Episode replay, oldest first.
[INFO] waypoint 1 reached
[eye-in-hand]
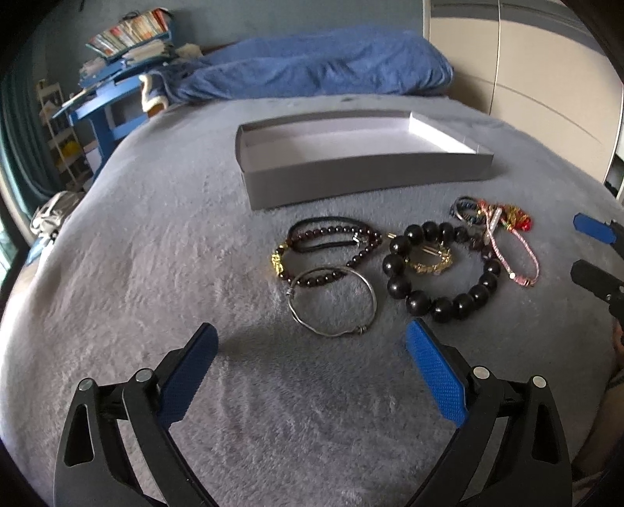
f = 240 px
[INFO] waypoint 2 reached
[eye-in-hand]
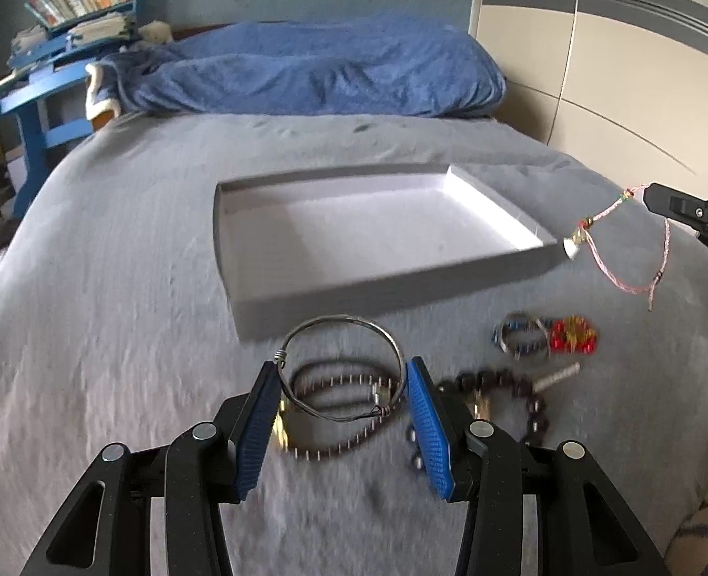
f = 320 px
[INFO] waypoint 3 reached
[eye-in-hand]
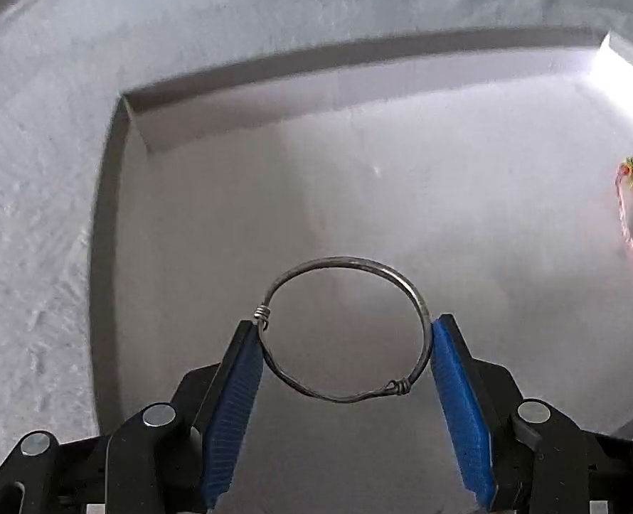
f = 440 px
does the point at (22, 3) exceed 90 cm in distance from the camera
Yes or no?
no
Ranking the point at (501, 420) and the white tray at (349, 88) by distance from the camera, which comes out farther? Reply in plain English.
Farther: the white tray at (349, 88)
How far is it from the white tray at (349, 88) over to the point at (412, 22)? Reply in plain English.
That's roughly 13.3 cm.
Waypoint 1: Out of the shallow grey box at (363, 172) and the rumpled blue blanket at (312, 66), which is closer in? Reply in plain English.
I'd say the shallow grey box.
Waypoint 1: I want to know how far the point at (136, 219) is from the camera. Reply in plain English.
That's 20.2 cm.
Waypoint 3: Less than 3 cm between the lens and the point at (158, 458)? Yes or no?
no
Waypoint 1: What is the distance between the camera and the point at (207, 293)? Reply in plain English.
Looks like 13.9 cm.
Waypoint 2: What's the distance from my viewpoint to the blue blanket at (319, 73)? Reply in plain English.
It's 82.1 cm away.
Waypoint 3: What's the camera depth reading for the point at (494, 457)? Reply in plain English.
6.9 cm or so.
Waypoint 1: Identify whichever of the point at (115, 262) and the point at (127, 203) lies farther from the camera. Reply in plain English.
I think the point at (127, 203).
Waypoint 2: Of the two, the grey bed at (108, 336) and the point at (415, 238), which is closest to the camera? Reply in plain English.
Going with the grey bed at (108, 336).
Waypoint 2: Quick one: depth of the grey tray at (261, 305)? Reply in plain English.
About 17.6 cm from the camera.
